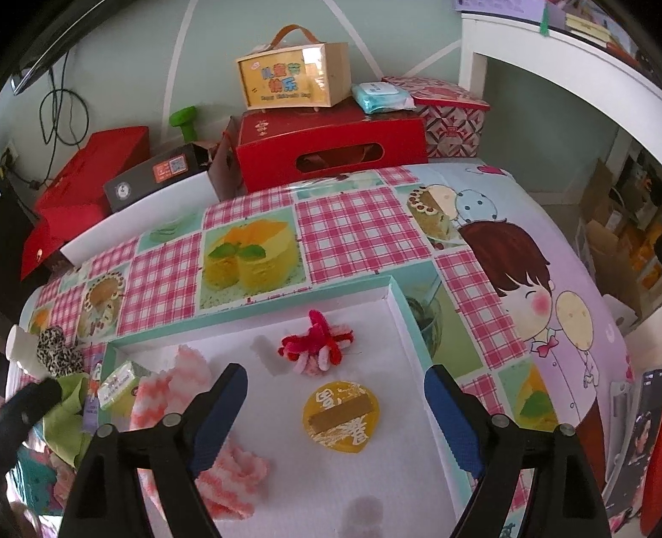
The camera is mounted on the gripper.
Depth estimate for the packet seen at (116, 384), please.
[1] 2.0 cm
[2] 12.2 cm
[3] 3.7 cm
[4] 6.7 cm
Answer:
[2]
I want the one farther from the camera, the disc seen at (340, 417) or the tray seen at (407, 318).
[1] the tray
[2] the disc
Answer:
[1]
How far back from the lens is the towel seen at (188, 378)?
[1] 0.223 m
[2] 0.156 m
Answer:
[2]
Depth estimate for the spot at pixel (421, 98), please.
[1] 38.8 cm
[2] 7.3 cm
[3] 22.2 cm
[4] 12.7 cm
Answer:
[1]
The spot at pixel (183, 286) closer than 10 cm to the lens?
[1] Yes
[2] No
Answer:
[2]
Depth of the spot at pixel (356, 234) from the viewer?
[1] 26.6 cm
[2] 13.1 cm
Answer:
[1]
